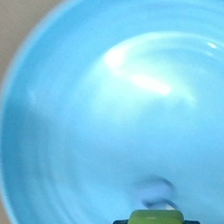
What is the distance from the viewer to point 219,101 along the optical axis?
20.7 centimetres

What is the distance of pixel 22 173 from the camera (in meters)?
0.220

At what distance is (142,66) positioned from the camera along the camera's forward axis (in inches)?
8.53

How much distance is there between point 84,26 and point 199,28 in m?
0.068

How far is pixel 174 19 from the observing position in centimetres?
20.7

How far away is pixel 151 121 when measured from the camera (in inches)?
8.53

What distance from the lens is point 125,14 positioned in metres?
0.209

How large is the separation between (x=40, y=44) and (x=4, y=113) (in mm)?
44

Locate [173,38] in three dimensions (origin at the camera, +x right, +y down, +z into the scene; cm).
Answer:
(3.7, -4.4, 21.1)

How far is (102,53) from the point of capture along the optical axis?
218 millimetres

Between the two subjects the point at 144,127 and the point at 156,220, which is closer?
the point at 156,220

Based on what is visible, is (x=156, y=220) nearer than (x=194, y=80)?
Yes

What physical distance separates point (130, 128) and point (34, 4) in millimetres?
99

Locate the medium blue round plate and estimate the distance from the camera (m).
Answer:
(66, 81), 0.222 m

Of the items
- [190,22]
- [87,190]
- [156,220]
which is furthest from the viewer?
[87,190]

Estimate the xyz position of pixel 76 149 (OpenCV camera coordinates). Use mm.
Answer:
(-21, 24, 226)

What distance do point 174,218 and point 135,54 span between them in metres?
0.108

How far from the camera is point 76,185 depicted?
0.743 feet
